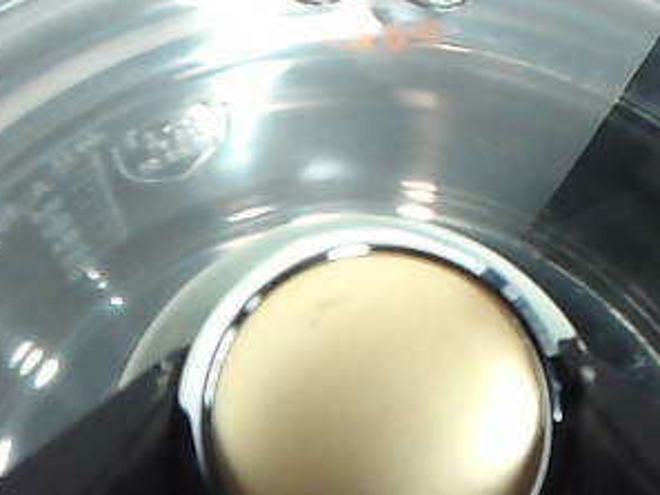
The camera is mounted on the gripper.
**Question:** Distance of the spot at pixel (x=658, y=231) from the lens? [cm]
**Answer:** Maybe 18.8 cm.

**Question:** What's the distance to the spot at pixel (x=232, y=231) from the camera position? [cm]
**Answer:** It's roughly 19.8 cm from the lens.

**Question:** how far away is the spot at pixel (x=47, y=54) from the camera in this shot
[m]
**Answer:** Roughly 0.180 m.

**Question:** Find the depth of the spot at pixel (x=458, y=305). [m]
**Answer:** Its depth is about 0.118 m.

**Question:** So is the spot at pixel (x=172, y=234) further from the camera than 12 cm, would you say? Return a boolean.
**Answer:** true

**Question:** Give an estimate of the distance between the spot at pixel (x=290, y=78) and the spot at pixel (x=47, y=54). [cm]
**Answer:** Roughly 4.4 cm in a straight line.

